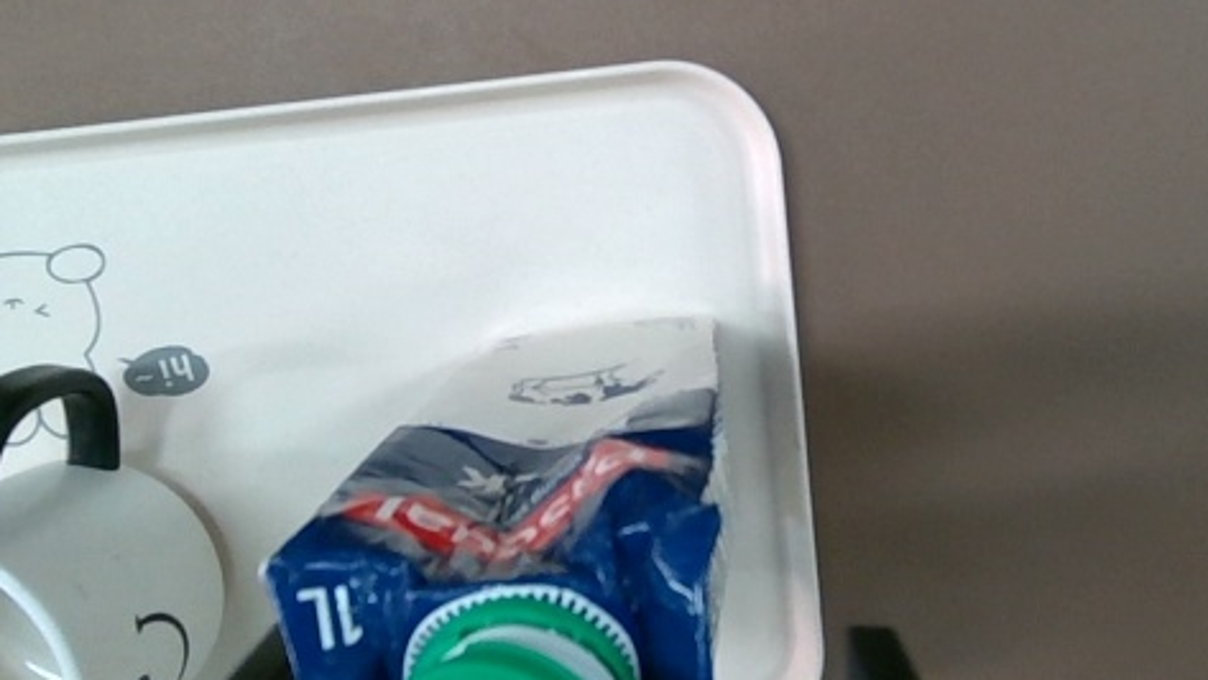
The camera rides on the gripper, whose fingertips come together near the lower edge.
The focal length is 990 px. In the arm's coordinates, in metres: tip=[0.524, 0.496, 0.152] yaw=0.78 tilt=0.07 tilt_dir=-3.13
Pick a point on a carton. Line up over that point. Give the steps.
Carton: pixel (527, 655)
Spot straight below the gripper: (595, 660)
Gap right in the picture ≈ -0.002 m
Gap up in the picture ≈ 0.022 m
Picture right, in the arm's axes = (cos(yaw), sin(yaw)) = (cos(0.78), sin(0.78)) = (0.711, 0.703)
Picture up, in the arm's axes = (-sin(yaw), cos(yaw)) = (-0.703, 0.711)
Move = gap right × picture right + gap up × picture up = -0.002 × (0.711, 0.703) + 0.022 × (-0.703, 0.711) = (-0.017, 0.014) m
Goal = tip + move = (0.524, 0.496) + (-0.017, 0.014) = (0.507, 0.510) m
Distance to move = √((-0.017)² + 0.014²) = 0.022 m
Lined up before the move (within 0.02 m)? 0.022 ≥ 0.02, so no
